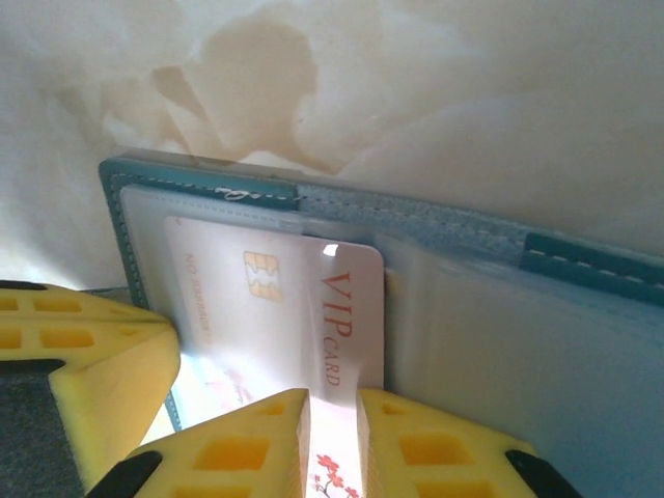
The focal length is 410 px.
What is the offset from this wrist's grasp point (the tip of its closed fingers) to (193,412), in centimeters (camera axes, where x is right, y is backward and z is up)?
(-4.6, -3.9, -1.6)

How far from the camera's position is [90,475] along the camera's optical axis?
85 millimetres

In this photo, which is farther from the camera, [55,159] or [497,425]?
[55,159]

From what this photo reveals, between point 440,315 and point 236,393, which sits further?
point 236,393

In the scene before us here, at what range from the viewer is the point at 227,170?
0.09 metres

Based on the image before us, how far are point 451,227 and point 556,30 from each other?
0.100 ft

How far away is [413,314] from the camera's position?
0.08 m

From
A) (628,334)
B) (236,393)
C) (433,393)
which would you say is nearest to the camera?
(628,334)

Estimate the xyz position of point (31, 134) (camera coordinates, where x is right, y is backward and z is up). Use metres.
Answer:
(-0.086, -0.115, 0.034)

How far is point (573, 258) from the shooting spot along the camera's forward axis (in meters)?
0.06

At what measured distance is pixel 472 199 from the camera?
0.217ft

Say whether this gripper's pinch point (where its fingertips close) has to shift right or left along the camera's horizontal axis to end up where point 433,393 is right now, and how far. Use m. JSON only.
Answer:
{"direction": "right", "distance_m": 0.020}

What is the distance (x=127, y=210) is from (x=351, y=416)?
76 millimetres

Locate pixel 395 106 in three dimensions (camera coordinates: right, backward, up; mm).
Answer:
(10, -65, 24)

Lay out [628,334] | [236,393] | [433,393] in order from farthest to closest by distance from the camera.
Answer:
[236,393], [433,393], [628,334]

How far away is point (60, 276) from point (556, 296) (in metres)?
0.15

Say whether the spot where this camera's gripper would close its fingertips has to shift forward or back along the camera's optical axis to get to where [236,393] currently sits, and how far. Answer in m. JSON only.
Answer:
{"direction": "forward", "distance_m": 0.020}

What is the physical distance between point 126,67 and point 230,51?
3.0 centimetres

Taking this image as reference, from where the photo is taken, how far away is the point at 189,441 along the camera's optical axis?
67mm

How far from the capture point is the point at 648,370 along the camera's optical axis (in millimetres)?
62

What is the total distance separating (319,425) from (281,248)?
0.05 m

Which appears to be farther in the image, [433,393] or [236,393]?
[236,393]

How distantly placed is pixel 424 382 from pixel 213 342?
57mm

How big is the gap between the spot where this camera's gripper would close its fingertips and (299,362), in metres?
0.01

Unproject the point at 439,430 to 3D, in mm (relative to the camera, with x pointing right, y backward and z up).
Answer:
(19, -70, -31)

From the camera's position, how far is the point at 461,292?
0.235ft

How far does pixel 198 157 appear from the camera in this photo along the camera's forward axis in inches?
3.52
